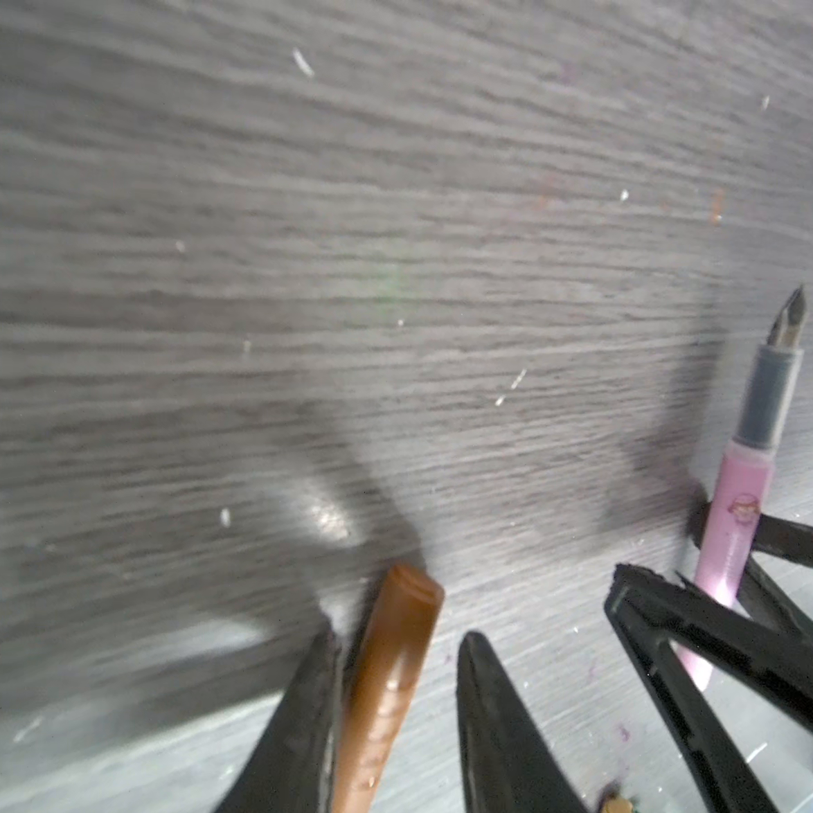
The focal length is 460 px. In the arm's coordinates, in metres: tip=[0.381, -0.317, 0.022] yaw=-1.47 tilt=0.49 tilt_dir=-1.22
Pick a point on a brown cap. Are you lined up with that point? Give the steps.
Brown cap: pixel (390, 648)
Where the gripper would land: (392, 665)
Offset right in the picture ≈ 0.000 m
Offset up in the picture ≈ 0.005 m
Picture right, in the arm's axes = (cos(yaw), sin(yaw)) = (cos(-1.47), sin(-1.47)) = (0.101, -0.995)
Picture up, in the arm's axes = (-sin(yaw), cos(yaw)) = (0.995, 0.101)
Move = offset right × picture right + offset up × picture up = 0.000 × (0.101, -0.995) + 0.005 × (0.995, 0.101) = (0.005, 0.001) m
Target = tip + move = (0.381, -0.317) + (0.005, 0.001) = (0.386, -0.316) m
Distance to move = √(0.005² + 0.001²) = 0.005 m
Lined up (within 0.02 m)? 0.005 < 0.02, so yes
